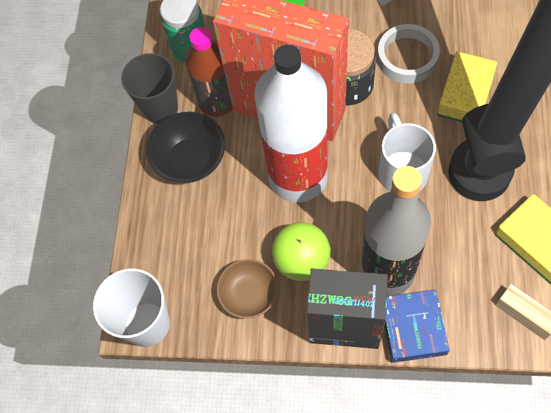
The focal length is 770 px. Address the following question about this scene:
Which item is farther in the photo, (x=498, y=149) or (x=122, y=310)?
(x=122, y=310)

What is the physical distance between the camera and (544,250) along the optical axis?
104.1 centimetres

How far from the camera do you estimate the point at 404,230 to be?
871 millimetres

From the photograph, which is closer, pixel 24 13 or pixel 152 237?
pixel 152 237

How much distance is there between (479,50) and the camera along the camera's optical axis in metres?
1.21

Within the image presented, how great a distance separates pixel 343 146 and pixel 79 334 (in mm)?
913

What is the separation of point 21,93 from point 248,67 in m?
1.18

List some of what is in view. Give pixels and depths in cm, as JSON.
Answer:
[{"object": "cup", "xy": [132, 308], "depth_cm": 107.2}, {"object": "jar", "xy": [180, 24], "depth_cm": 114.1}, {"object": "box", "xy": [346, 308], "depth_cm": 90.3}]

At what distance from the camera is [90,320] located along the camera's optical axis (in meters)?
1.79

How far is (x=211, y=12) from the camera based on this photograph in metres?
1.27

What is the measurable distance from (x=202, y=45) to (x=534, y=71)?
0.44 m

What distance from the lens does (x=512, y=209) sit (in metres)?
1.10

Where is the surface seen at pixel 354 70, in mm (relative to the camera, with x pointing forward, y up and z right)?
(1101, 194, 113)

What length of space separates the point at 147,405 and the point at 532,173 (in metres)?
1.00

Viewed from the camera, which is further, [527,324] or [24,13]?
[24,13]

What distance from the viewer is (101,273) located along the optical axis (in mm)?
1831

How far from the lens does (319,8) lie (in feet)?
4.14

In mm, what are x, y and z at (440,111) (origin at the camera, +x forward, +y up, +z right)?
(1155, 142, 247)
